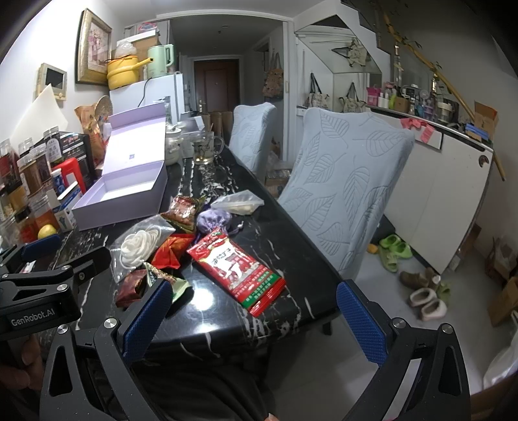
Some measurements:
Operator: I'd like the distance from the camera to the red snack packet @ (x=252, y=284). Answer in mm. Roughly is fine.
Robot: 226mm
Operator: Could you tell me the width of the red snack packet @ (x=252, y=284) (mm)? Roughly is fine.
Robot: 51mm
